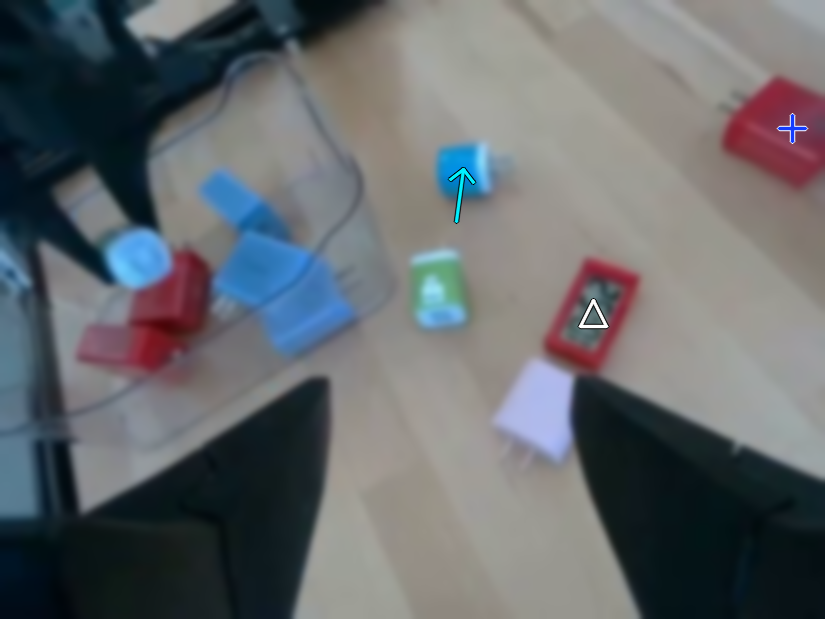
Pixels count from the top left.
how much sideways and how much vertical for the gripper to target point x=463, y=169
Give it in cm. Right by 2.9 centimeters, then up by 0.9 centimeters
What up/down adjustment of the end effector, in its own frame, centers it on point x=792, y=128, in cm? Up by 4.0 centimeters
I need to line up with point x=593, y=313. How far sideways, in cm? Right by 10.1 centimeters
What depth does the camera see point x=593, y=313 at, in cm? 33.3 centimeters
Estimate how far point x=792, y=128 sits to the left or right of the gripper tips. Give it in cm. Right by 22.1 centimeters
